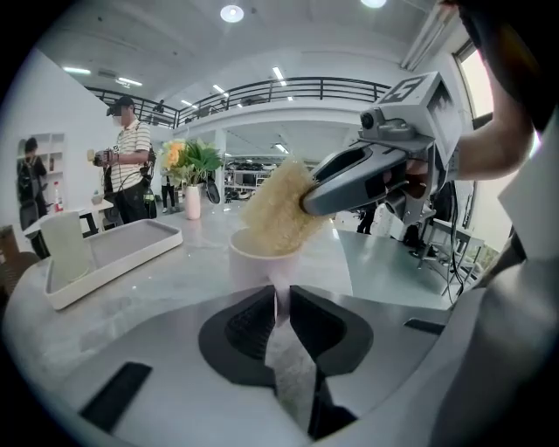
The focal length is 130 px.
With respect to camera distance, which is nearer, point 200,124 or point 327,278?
point 327,278

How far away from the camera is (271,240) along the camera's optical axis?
13.6 centimetres

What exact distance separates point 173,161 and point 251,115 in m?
3.597

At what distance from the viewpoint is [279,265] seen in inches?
4.54

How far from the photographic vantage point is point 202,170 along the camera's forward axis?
424mm

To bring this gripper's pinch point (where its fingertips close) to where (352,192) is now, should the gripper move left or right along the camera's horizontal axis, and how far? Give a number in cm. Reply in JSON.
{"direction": "right", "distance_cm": 5.2}

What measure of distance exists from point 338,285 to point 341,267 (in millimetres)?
61

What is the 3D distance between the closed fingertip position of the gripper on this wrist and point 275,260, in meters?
0.024

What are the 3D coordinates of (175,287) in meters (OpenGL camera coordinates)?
(-0.159, -0.099, -0.158)

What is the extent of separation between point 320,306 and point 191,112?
6.082m

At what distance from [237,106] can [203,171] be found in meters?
4.396

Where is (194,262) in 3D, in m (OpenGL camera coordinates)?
(-0.167, -0.077, -0.225)

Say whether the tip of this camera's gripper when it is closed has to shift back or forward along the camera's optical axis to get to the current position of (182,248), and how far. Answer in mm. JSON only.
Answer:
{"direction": "forward", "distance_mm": 154}

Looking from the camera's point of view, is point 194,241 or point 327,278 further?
point 194,241

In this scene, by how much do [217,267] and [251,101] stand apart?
458.9 cm

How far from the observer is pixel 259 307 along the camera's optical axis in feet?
0.260

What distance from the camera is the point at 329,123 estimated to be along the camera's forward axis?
2481 millimetres

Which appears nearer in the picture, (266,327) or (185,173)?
(266,327)

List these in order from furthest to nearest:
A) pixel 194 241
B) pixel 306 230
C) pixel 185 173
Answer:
1. pixel 185 173
2. pixel 194 241
3. pixel 306 230

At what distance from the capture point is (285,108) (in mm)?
2493

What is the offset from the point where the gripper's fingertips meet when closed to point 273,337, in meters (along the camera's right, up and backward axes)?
(-0.015, -0.076, -0.011)

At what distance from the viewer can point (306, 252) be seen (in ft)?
1.027

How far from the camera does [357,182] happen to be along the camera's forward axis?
0.095m

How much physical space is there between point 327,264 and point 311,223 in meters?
0.174

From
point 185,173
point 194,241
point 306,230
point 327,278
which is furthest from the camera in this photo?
point 185,173

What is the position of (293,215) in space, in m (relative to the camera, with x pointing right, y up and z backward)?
(0.013, 0.007, -0.125)

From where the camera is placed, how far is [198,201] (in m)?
0.468
